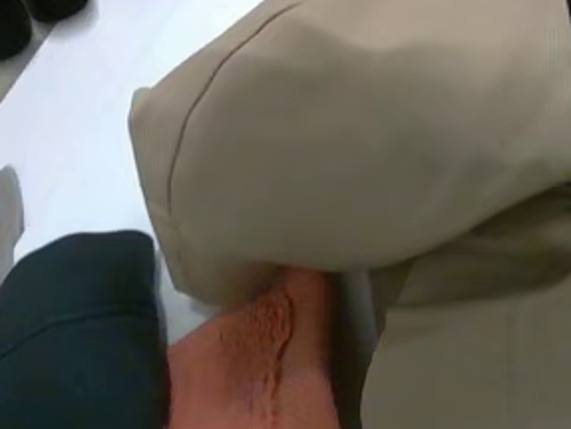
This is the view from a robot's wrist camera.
### Need depth of pixel (297, 374) from the camera.
around 19.3 cm

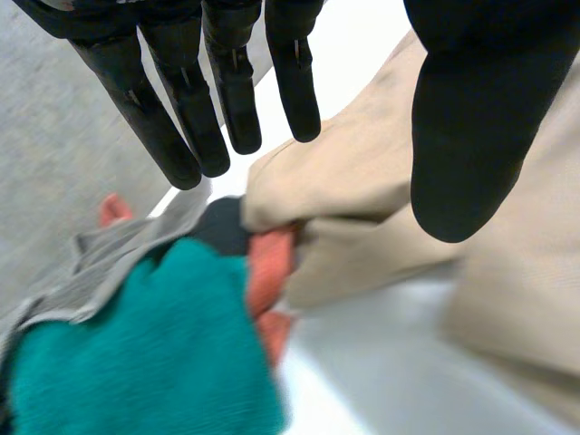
### Need depth of pixel (266, 248) from the camera.
around 33.2 cm

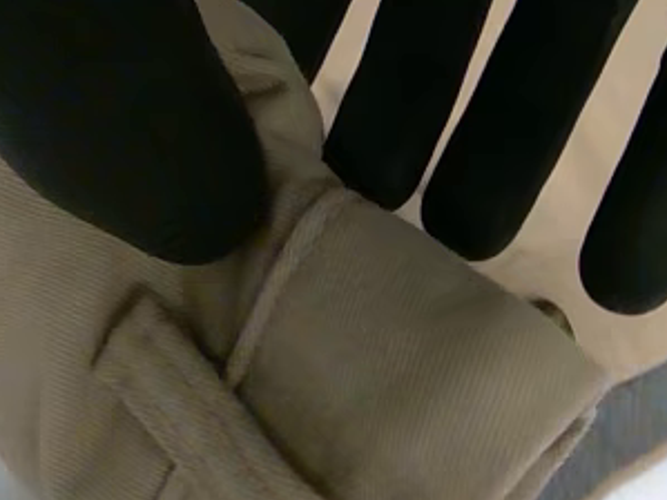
### Need depth of pixel (21, 409) from the camera.
around 12.6 cm

